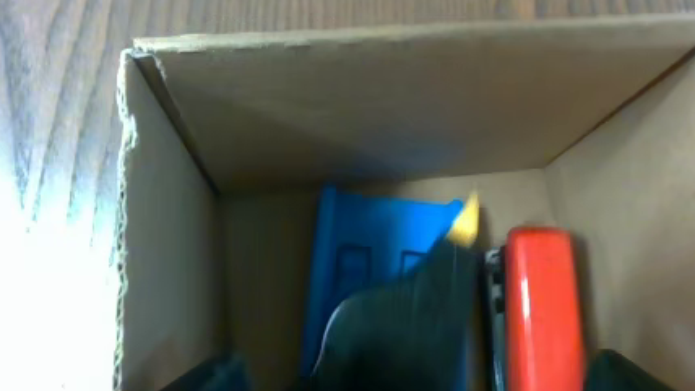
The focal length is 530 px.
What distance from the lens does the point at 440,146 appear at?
172mm

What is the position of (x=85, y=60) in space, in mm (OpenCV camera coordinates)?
(-97, -51, 210)

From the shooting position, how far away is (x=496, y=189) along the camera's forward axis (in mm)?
209

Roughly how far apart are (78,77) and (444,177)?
0.14 meters

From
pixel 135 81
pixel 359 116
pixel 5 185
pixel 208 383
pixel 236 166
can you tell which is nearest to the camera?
pixel 208 383

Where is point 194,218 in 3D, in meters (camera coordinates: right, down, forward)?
(-0.041, 0.006, 0.151)

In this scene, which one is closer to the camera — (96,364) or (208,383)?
(208,383)

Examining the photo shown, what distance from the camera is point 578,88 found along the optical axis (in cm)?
14.0

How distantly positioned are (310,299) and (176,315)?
57 millimetres

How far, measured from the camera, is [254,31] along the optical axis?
0.22 meters

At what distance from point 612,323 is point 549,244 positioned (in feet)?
0.15

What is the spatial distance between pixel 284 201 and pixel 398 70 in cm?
9.1

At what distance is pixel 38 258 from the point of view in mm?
189

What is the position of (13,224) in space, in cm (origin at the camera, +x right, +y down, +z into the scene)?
(-11.2, 1.0, 19.1)

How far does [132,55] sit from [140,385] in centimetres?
6.0

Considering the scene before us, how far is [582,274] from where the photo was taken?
194 millimetres

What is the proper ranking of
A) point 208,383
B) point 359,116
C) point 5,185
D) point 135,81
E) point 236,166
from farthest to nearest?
point 5,185
point 236,166
point 359,116
point 135,81
point 208,383

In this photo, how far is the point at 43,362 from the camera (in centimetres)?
18.0

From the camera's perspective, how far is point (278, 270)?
0.626ft

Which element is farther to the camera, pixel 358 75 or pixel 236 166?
pixel 236 166

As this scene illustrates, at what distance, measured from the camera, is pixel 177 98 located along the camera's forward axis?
121mm

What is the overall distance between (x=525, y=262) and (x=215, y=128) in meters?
0.10

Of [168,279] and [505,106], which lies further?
[505,106]
